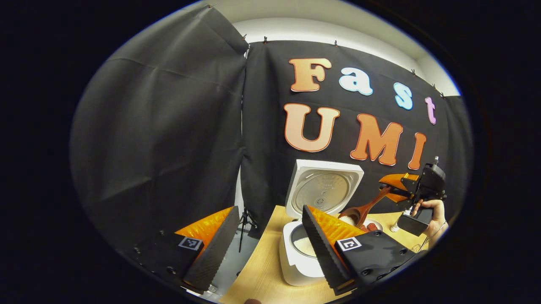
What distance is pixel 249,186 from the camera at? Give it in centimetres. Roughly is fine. Around 96 cm.
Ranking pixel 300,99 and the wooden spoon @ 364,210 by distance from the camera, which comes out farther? Pixel 300,99 is further.
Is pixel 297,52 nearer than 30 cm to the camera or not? No.
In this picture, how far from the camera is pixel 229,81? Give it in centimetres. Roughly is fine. Roughly 64 cm.
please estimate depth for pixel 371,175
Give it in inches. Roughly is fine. I'd say 26 in.
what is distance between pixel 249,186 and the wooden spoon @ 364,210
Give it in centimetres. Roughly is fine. ~82 cm
